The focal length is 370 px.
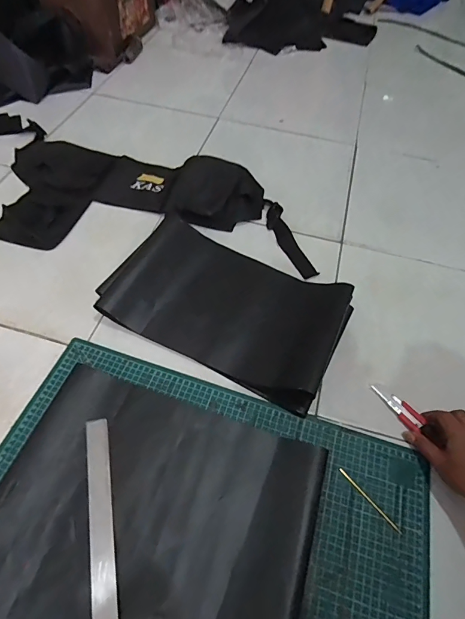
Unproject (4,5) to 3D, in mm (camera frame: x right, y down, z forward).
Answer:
(-644, -858, 1033)

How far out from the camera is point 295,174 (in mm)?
885

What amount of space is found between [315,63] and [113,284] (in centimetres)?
127.1

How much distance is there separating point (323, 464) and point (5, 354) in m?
0.538

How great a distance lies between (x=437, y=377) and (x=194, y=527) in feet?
1.547

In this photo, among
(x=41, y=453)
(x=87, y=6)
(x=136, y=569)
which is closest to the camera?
(x=136, y=569)

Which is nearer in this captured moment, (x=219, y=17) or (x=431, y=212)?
(x=431, y=212)

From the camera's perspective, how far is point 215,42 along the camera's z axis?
1324mm

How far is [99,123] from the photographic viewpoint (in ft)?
3.787

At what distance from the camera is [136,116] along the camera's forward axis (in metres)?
1.165

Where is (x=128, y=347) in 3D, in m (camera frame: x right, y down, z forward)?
(-0.178, 0.065, 0.625)

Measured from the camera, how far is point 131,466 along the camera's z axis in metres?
0.517

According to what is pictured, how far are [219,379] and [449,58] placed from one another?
5.008 ft

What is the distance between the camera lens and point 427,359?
658 mm

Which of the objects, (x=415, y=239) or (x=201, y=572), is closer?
(x=201, y=572)

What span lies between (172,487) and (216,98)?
1.396 metres

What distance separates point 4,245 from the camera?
0.739 meters

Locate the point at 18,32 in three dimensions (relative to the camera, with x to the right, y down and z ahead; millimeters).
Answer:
(-624, -806, 1065)

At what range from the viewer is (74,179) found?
0.848 m

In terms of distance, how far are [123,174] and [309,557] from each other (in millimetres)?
853

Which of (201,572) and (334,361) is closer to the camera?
(201,572)

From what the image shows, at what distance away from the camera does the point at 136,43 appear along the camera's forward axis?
127.5 cm

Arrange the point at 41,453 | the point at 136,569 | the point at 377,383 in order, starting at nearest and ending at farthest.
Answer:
the point at 136,569 → the point at 41,453 → the point at 377,383
